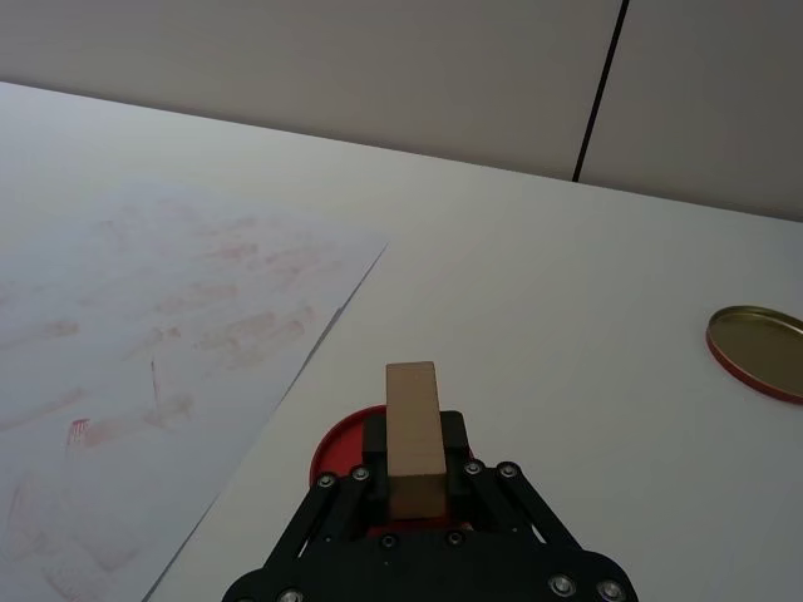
**Question:** I want the one farther from the camera, the paper or the small pale wooden block.
**Answer:** paper

**Question:** The small pale wooden block: how wide, in centimetres?
**Answer:** 1.8

**Question:** Tell me how far it is between the round gold-coloured metal lid at pixel (757,341) and the paper at pixel (163,320). (Unit: centimetres)
**Answer:** 32.4

**Question:** Guess the length of the small pale wooden block. (Unit: centimetres)
**Answer:** 5.2

**Question:** the depth at the round gold-coloured metal lid, in centimetres?
**Answer:** 26.9

